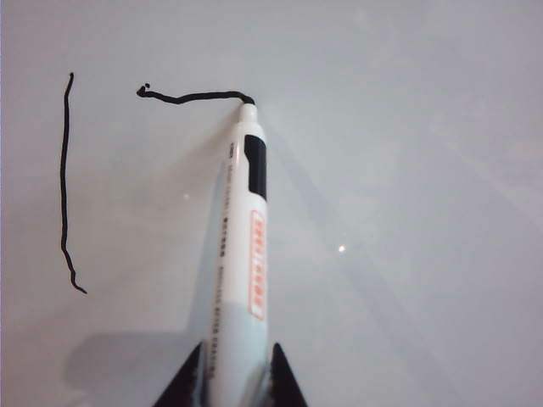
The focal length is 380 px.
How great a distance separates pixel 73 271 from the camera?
20.7cm

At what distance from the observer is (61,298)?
0.21m

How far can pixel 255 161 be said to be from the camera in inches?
5.34

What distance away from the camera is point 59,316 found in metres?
0.22

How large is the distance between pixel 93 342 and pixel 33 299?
1.64 inches

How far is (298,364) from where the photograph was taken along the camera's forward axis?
0.22 metres

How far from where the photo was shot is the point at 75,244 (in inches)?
7.92

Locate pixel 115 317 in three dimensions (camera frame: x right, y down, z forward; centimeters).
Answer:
(-8.9, 6.4, 21.5)

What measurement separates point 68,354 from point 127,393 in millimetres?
42

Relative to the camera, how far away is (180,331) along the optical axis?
21.4 cm

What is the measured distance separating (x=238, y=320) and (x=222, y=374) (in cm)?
1.4

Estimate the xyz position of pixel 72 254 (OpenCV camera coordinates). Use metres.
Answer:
(-0.107, 0.028, 0.204)

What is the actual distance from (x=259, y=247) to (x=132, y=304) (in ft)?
0.42

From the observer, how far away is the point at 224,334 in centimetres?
9.4

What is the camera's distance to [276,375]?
0.271 feet

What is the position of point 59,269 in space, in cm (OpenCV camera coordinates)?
(-11.6, 3.6, 20.8)
